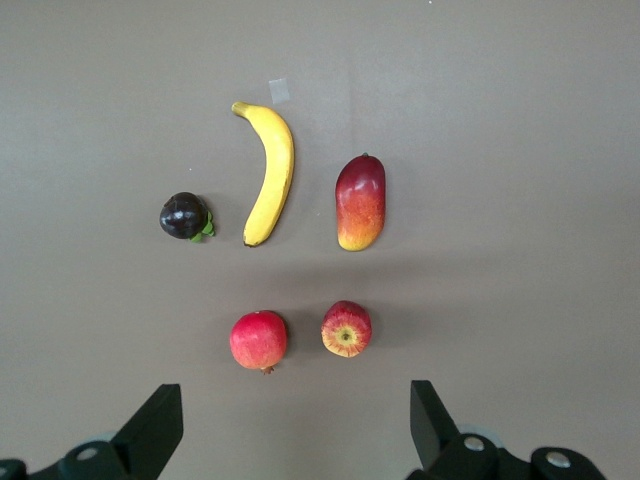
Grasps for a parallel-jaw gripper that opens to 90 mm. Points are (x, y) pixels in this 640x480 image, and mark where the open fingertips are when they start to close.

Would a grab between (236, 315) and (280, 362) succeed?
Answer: Yes

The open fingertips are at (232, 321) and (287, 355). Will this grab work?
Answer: Yes

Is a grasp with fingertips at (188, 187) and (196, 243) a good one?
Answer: Yes

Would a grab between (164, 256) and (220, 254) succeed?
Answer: No

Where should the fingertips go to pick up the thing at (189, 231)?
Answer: [[181, 184], [193, 248]]

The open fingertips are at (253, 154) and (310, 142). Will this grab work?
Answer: Yes

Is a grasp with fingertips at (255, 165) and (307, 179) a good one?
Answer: Yes

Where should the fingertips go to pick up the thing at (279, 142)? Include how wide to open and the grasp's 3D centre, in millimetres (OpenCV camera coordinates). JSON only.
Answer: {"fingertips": [[260, 175], [302, 172]], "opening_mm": 58, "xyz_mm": [-56, -94, 519]}

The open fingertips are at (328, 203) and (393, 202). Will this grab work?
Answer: Yes

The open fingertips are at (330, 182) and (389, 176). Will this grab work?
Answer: Yes

